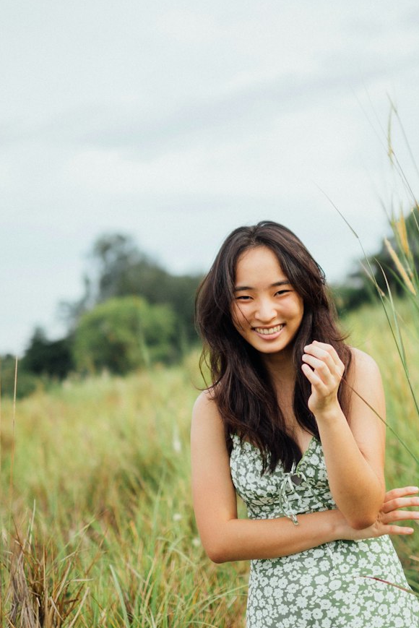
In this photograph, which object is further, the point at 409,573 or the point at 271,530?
the point at 409,573

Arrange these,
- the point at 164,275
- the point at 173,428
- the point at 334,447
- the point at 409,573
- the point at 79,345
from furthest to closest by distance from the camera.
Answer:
the point at 164,275 → the point at 79,345 → the point at 173,428 → the point at 409,573 → the point at 334,447

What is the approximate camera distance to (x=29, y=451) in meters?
5.62

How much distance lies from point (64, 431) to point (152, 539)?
3149mm

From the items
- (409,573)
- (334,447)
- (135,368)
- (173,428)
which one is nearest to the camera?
(334,447)

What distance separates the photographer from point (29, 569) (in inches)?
84.9

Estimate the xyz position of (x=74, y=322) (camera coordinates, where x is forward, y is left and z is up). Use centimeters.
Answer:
(2411, 482, -31)

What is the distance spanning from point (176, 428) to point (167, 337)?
473 inches

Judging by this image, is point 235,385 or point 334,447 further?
point 235,385

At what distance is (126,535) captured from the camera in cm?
364

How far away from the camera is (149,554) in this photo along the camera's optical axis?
9.33 feet

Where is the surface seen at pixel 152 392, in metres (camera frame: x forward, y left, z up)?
(6.29, 0.53, -0.74)

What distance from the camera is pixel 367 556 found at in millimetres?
1808

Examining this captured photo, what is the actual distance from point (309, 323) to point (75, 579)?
1157 mm

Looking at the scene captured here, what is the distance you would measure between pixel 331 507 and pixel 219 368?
558 millimetres

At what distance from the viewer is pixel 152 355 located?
14921mm

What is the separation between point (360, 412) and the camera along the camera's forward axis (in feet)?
6.03

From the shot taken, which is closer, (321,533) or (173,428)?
(321,533)

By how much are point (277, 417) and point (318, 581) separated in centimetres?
46

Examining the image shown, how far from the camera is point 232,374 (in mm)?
2022

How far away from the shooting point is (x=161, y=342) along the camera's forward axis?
1686cm

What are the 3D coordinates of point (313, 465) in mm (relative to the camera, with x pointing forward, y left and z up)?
(1843, -295, -428)

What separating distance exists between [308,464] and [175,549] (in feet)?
4.61
